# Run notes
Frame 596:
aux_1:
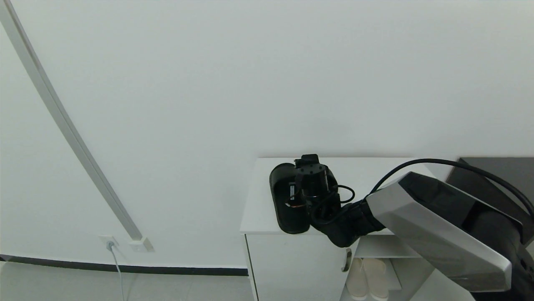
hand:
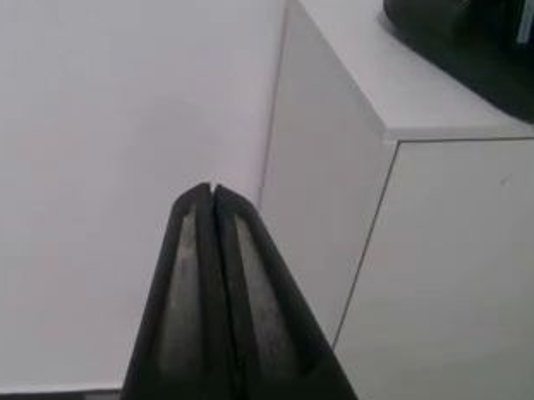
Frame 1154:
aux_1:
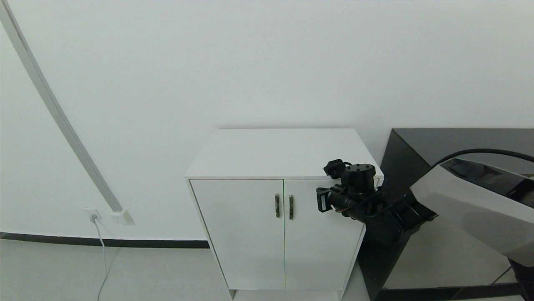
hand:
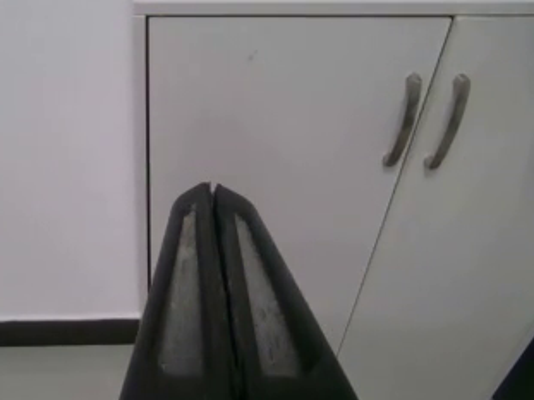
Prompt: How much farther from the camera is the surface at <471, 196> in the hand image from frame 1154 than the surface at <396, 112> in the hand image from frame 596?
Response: 8.9 in

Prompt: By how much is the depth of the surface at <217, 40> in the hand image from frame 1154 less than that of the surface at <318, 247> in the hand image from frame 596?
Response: 2.6 in

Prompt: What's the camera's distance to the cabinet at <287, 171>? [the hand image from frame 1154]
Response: around 20.0 in

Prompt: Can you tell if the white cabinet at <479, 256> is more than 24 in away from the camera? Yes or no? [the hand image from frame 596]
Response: no

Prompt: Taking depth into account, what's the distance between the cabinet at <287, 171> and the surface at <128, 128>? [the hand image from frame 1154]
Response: around 12.2 in

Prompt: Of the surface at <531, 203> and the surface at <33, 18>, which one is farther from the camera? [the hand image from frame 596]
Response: the surface at <33, 18>

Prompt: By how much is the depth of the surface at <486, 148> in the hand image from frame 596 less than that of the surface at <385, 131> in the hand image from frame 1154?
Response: 6.2 in

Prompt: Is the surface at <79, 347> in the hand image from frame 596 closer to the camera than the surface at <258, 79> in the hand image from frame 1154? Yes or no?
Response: no

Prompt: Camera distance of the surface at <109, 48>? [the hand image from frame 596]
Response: around 21.3 in

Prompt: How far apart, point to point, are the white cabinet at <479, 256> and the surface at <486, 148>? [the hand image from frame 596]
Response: around 3.6 in

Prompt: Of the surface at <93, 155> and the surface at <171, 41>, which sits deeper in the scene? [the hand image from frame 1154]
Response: the surface at <93, 155>

